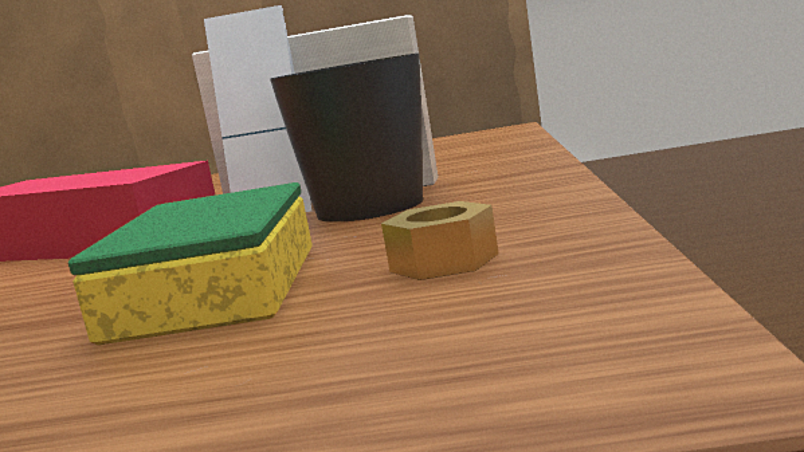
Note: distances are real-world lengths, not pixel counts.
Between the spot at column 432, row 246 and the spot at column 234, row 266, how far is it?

approx. 0.074m

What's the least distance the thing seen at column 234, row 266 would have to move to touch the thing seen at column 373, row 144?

approx. 0.050m

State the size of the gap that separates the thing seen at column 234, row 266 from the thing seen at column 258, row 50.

approx. 0.104m

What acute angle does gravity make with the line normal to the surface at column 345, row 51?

approx. 90°

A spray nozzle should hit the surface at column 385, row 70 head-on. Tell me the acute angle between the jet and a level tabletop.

approx. 6°

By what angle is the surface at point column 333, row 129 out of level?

approx. 82°

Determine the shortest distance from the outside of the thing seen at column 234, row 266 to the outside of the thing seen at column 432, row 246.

approx. 0.039m

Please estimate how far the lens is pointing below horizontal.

approx. 12°

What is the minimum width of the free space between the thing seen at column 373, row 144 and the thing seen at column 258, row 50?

approx. 0.010m

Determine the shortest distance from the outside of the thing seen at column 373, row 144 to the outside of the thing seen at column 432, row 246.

approx. 0.098m

